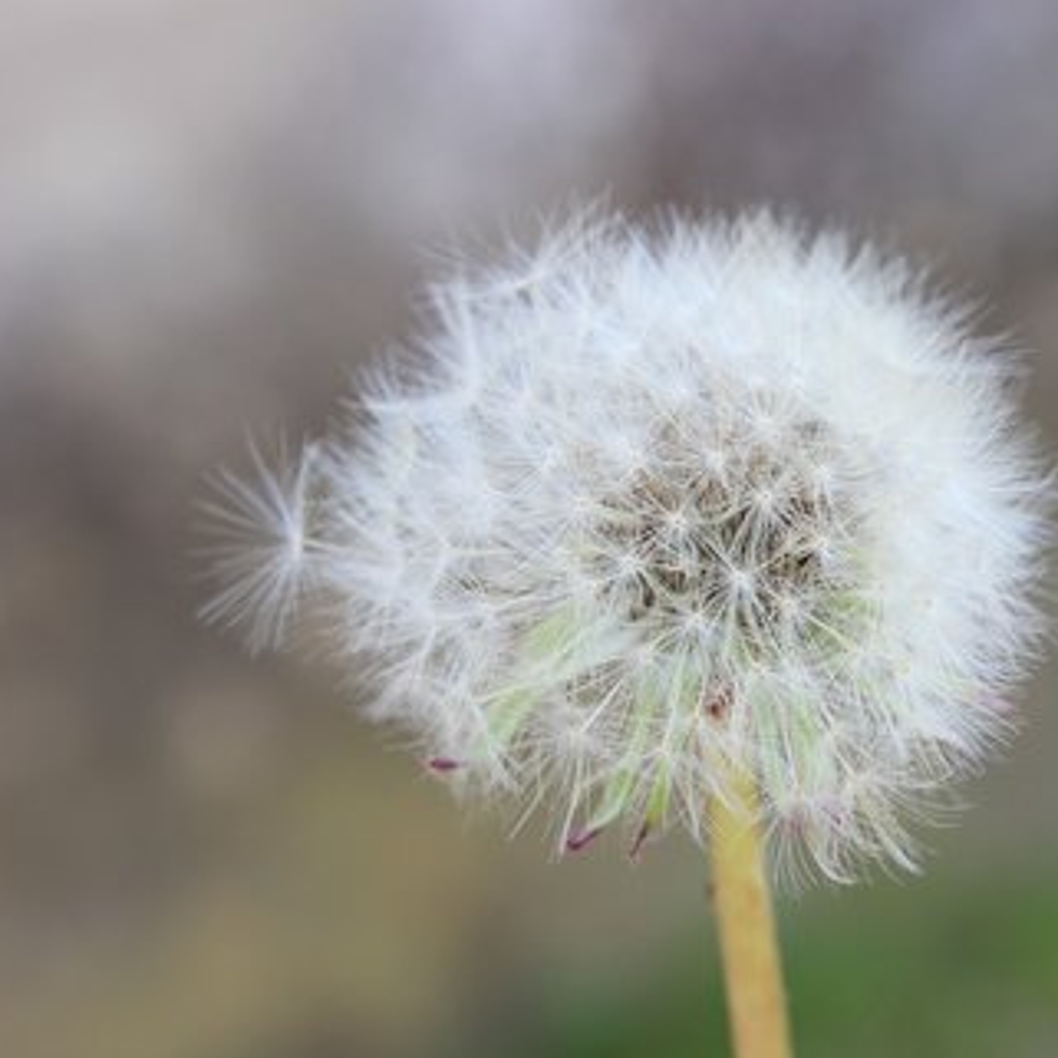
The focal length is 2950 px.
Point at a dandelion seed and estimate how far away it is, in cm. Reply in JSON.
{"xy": [674, 538], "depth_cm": 15.9}
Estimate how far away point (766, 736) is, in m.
0.157
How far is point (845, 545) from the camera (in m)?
0.160
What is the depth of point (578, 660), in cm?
15.8
